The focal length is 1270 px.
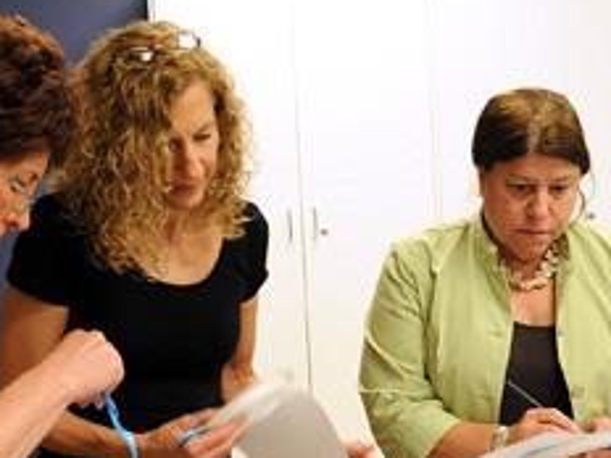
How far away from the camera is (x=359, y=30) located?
13.6 ft

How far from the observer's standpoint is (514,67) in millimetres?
4255

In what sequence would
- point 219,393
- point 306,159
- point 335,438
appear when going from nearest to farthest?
point 335,438
point 219,393
point 306,159

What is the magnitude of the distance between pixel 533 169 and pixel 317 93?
88.3 inches

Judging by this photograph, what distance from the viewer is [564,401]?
6.48 feet

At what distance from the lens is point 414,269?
2.03 metres

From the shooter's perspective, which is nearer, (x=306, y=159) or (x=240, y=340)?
(x=240, y=340)

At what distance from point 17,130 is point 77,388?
279mm

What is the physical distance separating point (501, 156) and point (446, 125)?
2.29 metres

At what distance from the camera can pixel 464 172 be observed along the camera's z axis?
4237mm

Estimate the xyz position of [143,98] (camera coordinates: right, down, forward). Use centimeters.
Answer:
(-23, -19, 183)

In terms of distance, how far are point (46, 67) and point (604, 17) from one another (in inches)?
127

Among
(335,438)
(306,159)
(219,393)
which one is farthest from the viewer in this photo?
(306,159)

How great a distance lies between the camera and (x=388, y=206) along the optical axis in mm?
4187

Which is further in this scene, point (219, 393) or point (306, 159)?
point (306, 159)

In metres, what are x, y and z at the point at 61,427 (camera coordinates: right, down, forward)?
(-0.35, 0.29, 1.81)

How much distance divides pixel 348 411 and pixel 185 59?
2485mm

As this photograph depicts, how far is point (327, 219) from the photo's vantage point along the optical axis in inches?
164

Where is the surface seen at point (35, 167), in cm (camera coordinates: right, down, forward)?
(-30, -7, 139)

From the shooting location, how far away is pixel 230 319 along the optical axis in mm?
1904

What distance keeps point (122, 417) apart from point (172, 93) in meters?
0.48

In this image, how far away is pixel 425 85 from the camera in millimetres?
4196
